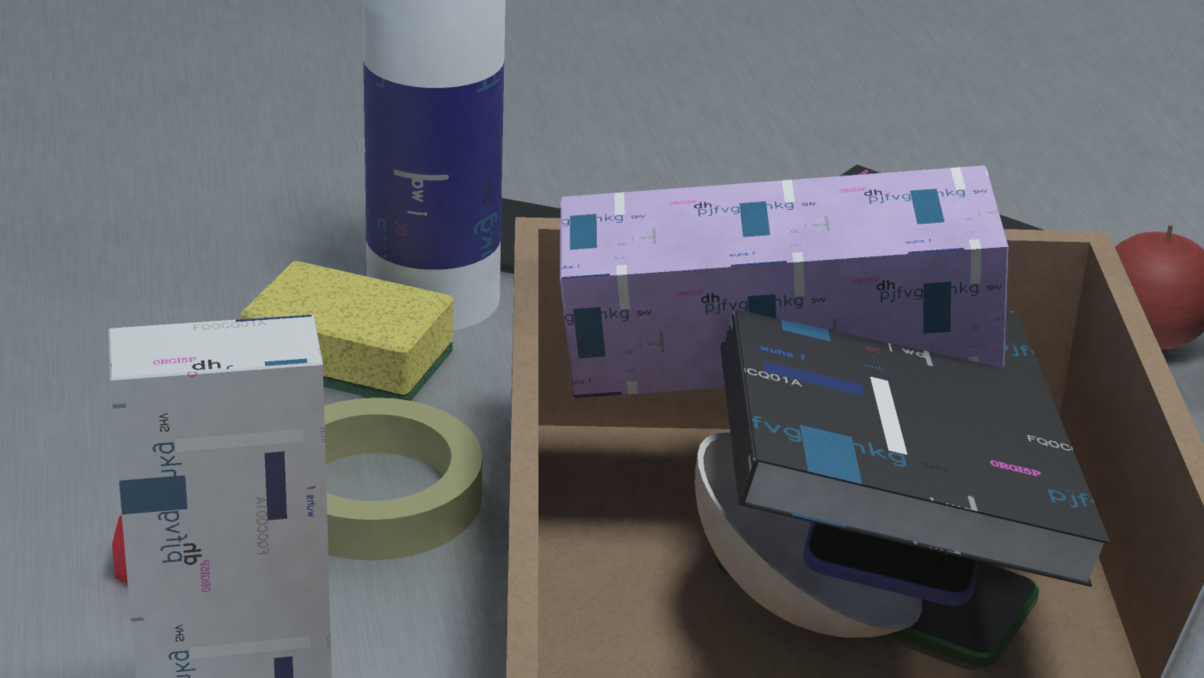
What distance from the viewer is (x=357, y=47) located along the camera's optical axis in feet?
5.202

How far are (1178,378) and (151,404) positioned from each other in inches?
24.55

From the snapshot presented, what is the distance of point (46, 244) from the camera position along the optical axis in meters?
1.327

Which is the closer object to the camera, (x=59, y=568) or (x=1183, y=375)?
(x=59, y=568)

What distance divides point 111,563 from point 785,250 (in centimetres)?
35.2

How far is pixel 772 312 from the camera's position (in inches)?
40.45

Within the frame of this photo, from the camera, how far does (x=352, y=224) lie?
1.364m

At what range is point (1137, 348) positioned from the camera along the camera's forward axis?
1.042 metres

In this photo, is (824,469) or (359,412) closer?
(824,469)

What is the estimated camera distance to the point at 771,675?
101.2cm

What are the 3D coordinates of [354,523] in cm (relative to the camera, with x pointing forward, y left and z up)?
(106.7, 11.7, -8.8)

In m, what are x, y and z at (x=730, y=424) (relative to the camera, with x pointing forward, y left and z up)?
(0.967, -0.055, -0.037)

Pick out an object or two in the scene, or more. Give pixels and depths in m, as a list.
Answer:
- sponge [365,328]: 1.192 m
- book [908,445]: 0.947 m

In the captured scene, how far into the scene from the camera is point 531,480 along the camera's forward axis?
931 millimetres

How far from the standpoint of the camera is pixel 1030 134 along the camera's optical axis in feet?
4.951

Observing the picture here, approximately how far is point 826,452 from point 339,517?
26.4cm

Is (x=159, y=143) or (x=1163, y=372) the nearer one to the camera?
(x=1163, y=372)

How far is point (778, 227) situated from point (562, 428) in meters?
0.201
